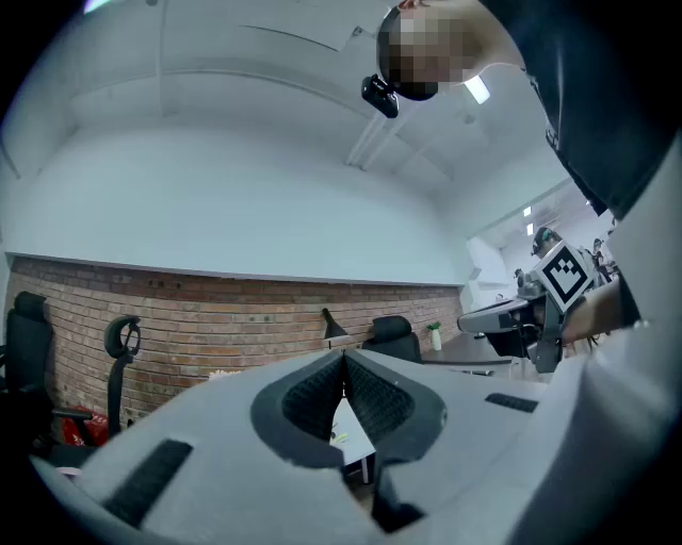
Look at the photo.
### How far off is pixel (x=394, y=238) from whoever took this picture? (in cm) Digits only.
149

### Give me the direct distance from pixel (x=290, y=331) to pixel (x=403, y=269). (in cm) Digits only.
106

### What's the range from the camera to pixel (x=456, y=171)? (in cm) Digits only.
207

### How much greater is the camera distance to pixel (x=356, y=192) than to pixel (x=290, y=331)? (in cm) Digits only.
54

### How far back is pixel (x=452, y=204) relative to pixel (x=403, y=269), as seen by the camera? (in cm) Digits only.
81

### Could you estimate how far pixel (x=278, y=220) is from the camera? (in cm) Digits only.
98

